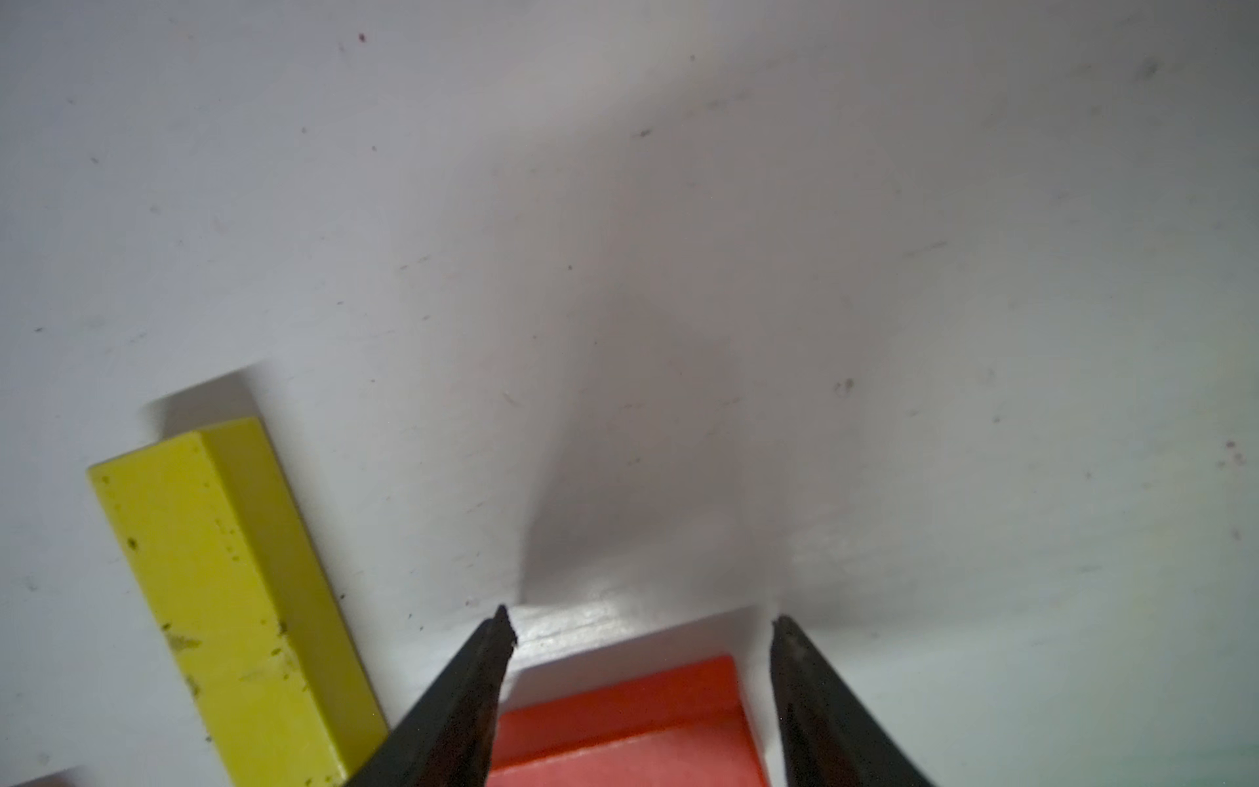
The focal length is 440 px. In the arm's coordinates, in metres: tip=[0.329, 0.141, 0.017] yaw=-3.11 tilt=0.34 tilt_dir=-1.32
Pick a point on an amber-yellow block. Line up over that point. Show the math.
Amber-yellow block: pixel (194, 496)
Going straight down, the gripper lands at: (632, 616)
Offset right in the picture ≈ -0.088 m
Offset up in the picture ≈ 0.031 m
Picture right, in the arm's axes = (cos(yaw), sin(yaw)) = (cos(-3.11), sin(-3.11)) = (-1.000, -0.032)
Picture up, in the arm's axes = (-sin(yaw), cos(yaw)) = (0.032, -1.000)
Move = offset right × picture right + offset up × picture up = -0.088 × (-1.000, -0.032) + 0.031 × (0.032, -1.000) = (0.089, -0.028) m
Goal = tip + move = (0.329, 0.141) + (0.089, -0.028) = (0.418, 0.113) m
Distance to move = √(0.089² + (-0.028)²) = 0.093 m
Lined up to begin with (within 0.02 m)? 0.093 ≥ 0.02, so no
